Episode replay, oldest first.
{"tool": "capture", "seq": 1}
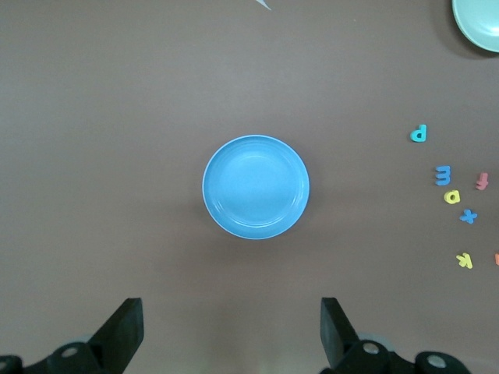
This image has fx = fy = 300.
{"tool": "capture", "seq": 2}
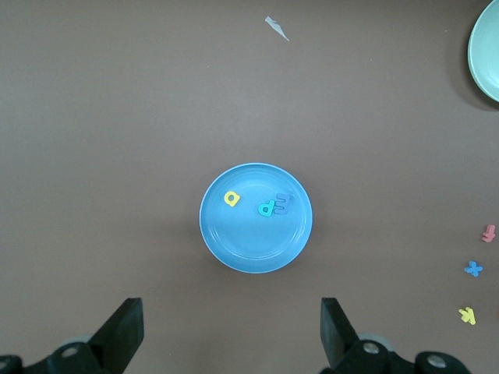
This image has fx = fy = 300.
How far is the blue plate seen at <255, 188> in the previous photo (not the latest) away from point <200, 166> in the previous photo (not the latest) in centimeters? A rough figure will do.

11 cm

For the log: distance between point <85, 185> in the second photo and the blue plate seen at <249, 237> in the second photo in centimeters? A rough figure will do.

31 cm

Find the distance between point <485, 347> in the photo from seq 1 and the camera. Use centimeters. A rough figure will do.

65 cm

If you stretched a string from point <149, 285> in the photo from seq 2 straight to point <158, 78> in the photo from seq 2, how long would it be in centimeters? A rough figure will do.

38 cm

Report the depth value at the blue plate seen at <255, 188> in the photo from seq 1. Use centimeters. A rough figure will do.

58 cm

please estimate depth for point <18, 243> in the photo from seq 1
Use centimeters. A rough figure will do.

61 cm

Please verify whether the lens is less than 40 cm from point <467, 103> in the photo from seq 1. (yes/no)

no

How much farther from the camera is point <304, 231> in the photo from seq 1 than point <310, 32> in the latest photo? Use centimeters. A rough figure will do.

8 cm

